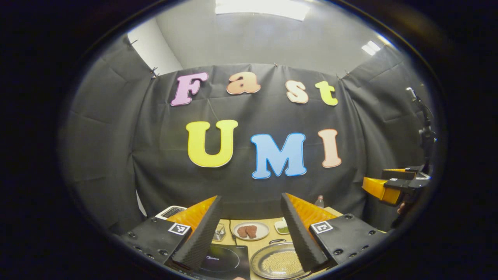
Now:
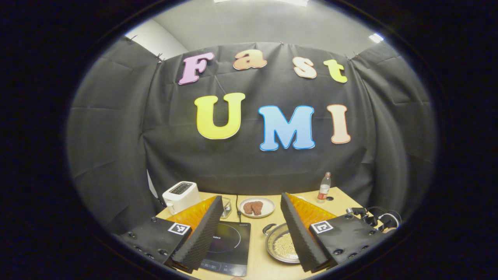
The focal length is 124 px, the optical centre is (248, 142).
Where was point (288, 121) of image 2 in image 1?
[280, 149]
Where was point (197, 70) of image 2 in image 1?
[190, 91]
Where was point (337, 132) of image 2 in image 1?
[328, 157]
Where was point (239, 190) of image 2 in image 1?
[232, 215]
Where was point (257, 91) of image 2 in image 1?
[250, 118]
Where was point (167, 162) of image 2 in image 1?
[157, 185]
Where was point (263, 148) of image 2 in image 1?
[256, 176]
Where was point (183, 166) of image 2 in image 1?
[174, 190]
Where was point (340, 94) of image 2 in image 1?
[331, 118]
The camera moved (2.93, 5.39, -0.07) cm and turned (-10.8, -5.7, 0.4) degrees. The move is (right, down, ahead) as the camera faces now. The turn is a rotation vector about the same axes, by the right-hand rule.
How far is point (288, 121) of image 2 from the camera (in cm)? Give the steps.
Match in image 1: (280, 149)
Lens distortion: small
Corrected for the turn = (280, 149) rotated by (10.8, 5.7, -0.4) degrees = (294, 125)
Shift in x = 294 − 288 = 6 px, too small to triangulate
Depth ≈ 79.4 cm
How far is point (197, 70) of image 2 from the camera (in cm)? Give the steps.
Match in image 1: (190, 91)
Lens distortion: too large to triangulate
Depth ≈ 79.7 cm
